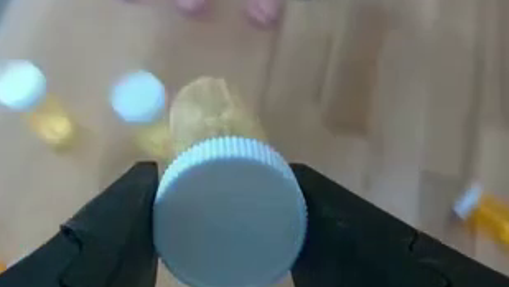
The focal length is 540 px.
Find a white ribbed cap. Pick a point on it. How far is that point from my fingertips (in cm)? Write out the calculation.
Where the fingertips would meet: at (231, 190), depth ≈ 11.0 cm
White ribbed cap: at (139, 93), depth ≈ 26.5 cm
Forward = object depth − fingertip depth = 26.5 − 11.0 = 15.5 cm
Right of the fingertips ≈ -3.1 cm
Down from the fingertips ≈ -2.1 cm
Total distance = √(forward² + right² + down²) = √(15.5² + (-3.1)² + (-2.1)²) = 15.9 cm
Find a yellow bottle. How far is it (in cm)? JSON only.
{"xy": [483, 210], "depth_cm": 39.3}
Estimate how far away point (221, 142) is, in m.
0.093
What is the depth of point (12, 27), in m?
0.382
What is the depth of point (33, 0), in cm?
39.1
